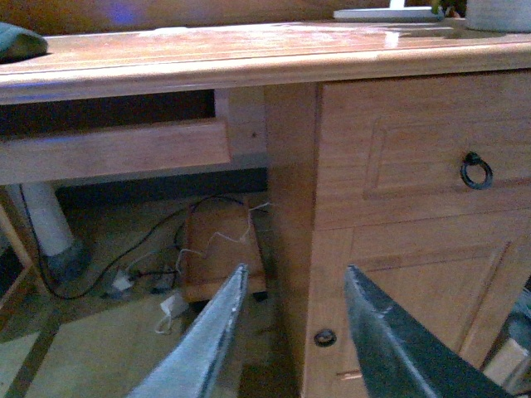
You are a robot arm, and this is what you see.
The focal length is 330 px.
The left-right offset of the mouse seen at (21,43) with respect to the end effector is twenty-six centimetres to the left.
Along the tool axis, the mouse seen at (21,43) sits beyond the tool tip by thirty centimetres.
